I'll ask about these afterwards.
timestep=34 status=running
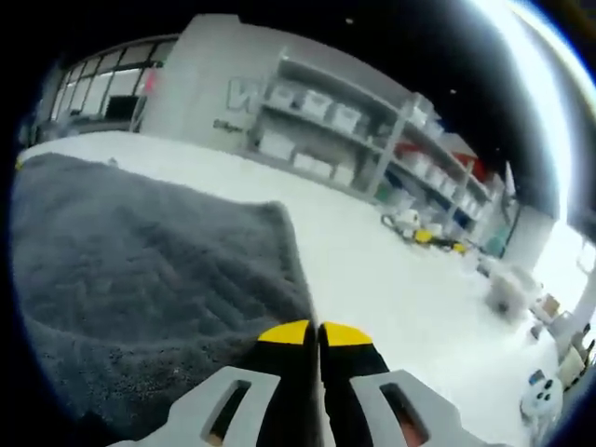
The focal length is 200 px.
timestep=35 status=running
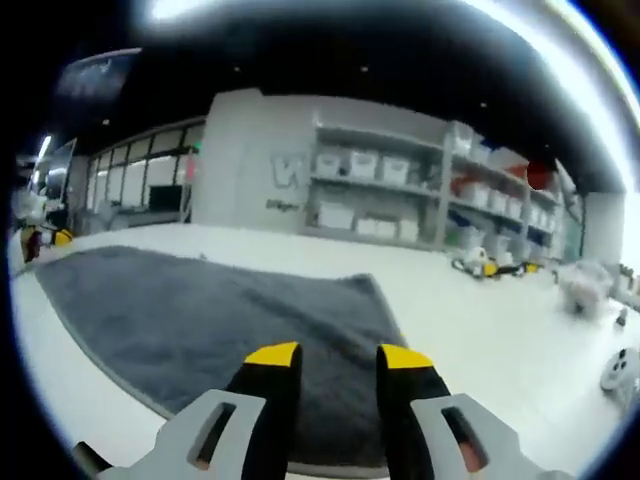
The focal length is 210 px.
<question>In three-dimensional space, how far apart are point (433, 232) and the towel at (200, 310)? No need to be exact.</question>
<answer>3.0 meters.</answer>
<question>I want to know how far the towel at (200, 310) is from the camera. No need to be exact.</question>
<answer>0.2 meters.</answer>
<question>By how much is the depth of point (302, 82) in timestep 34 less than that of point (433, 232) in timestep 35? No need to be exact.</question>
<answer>0.7 meters.</answer>
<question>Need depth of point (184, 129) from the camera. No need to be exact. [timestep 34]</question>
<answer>2.0 meters.</answer>
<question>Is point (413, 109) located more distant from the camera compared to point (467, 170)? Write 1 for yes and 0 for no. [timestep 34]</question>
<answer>0</answer>
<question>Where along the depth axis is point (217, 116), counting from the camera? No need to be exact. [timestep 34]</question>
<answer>2.1 meters.</answer>
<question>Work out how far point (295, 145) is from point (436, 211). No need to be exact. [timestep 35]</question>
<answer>2.1 meters.</answer>
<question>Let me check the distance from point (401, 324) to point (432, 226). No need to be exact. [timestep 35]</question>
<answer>2.8 meters.</answer>
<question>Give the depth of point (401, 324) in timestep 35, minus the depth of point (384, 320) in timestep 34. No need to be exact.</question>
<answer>0.1 meters.</answer>
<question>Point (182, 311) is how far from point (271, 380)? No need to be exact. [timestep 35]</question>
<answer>0.2 meters.</answer>
